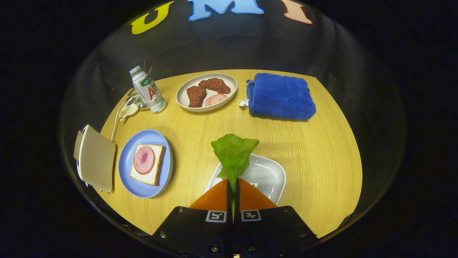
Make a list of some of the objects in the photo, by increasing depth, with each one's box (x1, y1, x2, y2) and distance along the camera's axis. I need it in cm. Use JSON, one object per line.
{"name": "white bread slice", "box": [130, 144, 165, 186], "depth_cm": 20.1}
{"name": "white oval plate", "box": [205, 154, 286, 205], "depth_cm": 21.2}
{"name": "pink ham slice", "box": [133, 146, 155, 175], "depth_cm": 22.5}
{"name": "white green bottle", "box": [130, 66, 167, 113], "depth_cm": 23.8}
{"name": "blue folded towel", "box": [247, 73, 316, 120], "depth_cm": 26.4}
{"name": "pink ham slice", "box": [205, 94, 227, 106], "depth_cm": 34.1}
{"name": "brown fried meat", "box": [186, 86, 206, 108], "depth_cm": 34.5}
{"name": "white oval plate", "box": [176, 73, 237, 112], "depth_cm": 35.9}
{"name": "brown fried meat", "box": [199, 78, 231, 94], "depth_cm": 37.6}

